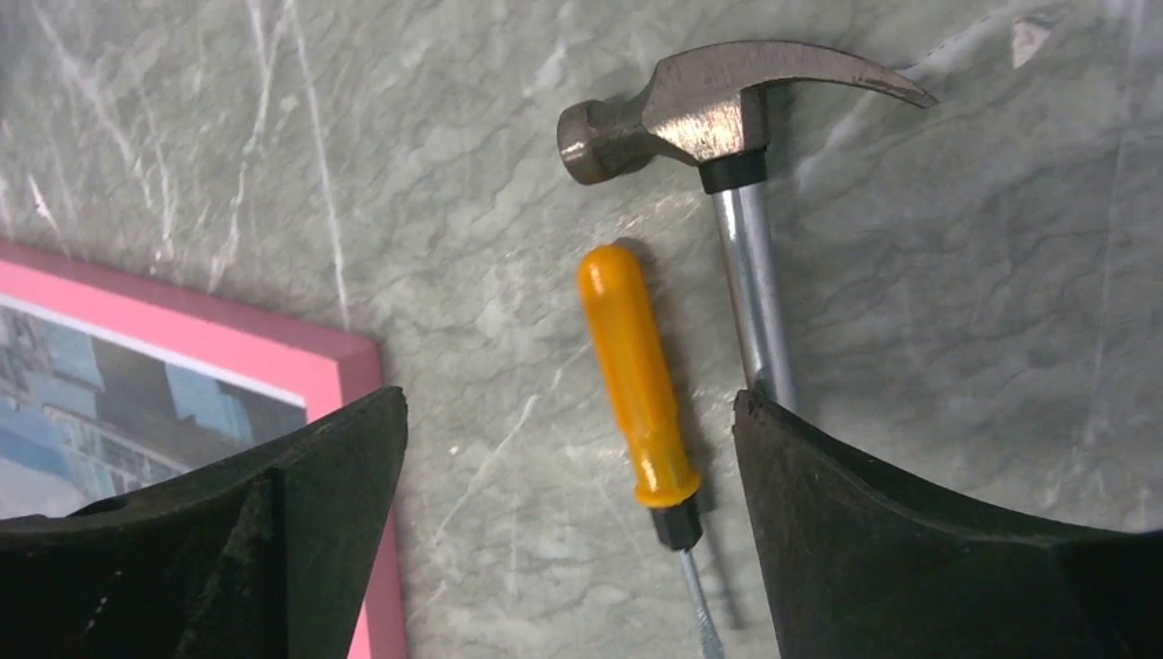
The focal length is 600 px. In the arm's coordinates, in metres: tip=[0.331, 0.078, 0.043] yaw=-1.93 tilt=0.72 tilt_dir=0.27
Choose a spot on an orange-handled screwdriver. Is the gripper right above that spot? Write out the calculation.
Orange-handled screwdriver: pixel (612, 284)
Where the gripper would land: (602, 376)
Error right in the picture ≈ 0.002 m
Error up in the picture ≈ 0.026 m
Picture right, in the arm's axes = (cos(yaw), sin(yaw)) = (cos(-1.93), sin(-1.93)) = (-0.352, -0.936)
Picture up, in the arm's axes = (-sin(yaw), cos(yaw)) = (0.936, -0.352)
Move = error right · picture right + error up · picture up = 0.002 · (-0.352, -0.936) + 0.026 · (0.936, -0.352) = (0.024, -0.011) m
Goal = tip + move = (0.331, 0.078) + (0.024, -0.011) = (0.355, 0.067) m
Length of the move = √(0.024² + (-0.011)²) = 0.026 m
Lined up (within 0.02 m)? 0.026 ≥ 0.02, so no
